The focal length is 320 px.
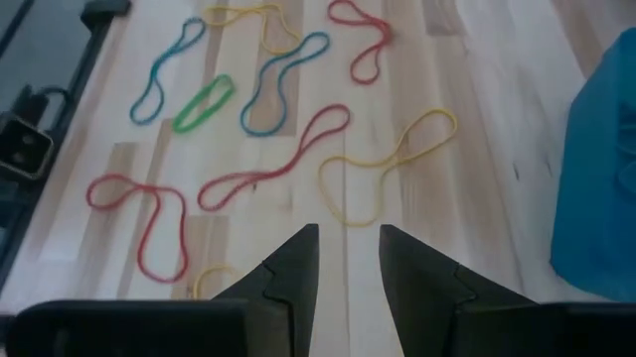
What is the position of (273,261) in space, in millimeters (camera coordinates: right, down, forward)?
(-11, 19, 77)

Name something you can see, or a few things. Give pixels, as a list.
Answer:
- long red band [281, 171]

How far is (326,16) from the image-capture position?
0.357 metres

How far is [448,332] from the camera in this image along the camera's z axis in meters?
0.062

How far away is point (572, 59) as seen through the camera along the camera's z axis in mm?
303

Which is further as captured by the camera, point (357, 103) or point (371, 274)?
point (357, 103)

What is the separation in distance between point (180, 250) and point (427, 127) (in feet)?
0.766

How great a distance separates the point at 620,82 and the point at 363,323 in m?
0.235

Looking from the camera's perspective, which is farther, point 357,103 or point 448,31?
point 448,31

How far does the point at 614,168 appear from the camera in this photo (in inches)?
7.41

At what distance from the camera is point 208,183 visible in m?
0.281

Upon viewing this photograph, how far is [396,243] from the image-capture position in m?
0.089

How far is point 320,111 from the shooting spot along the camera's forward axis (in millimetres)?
302

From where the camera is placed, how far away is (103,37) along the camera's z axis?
0.375 metres

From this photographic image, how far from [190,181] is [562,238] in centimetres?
29.0

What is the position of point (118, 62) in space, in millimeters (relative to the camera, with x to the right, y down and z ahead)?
(-221, -131, 354)

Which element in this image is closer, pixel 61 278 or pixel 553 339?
pixel 553 339

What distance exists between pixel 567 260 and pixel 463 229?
0.214 ft
